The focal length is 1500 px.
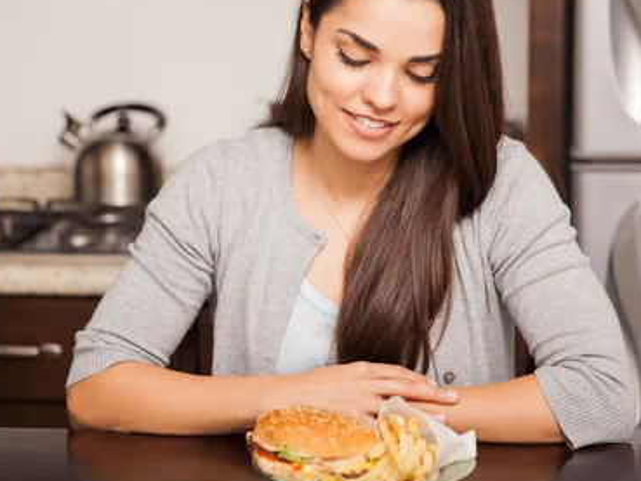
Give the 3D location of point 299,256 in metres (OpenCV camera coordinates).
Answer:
(-0.03, 0.02, 1.97)

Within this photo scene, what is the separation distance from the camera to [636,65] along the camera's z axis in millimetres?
2733

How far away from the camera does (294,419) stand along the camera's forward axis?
1530 millimetres

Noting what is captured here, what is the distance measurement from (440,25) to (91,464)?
656mm

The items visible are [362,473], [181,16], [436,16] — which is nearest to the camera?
[362,473]

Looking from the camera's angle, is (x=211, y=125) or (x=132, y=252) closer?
(x=132, y=252)

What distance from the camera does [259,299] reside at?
77.6 inches

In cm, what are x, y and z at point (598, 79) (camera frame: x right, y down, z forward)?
(50, -29, 274)

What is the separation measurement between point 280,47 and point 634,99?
35.4 inches

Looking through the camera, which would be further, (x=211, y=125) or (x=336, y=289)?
(x=211, y=125)

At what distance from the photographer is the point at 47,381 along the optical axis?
2.82 m

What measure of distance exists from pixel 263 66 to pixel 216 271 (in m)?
1.40

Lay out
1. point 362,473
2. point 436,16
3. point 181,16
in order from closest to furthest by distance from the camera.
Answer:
point 362,473
point 436,16
point 181,16

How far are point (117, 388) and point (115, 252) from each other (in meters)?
1.09

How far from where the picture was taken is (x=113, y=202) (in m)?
3.11

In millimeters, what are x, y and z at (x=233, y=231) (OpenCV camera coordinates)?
(-115, -11, 1983)

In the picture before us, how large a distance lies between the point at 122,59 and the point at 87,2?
0.15 metres

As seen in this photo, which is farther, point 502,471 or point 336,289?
point 336,289

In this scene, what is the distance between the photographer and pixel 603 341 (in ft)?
5.92

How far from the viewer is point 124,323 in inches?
73.8

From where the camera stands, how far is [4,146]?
3411 mm

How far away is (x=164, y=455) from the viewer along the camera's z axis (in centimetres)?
162

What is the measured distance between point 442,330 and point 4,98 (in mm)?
1750
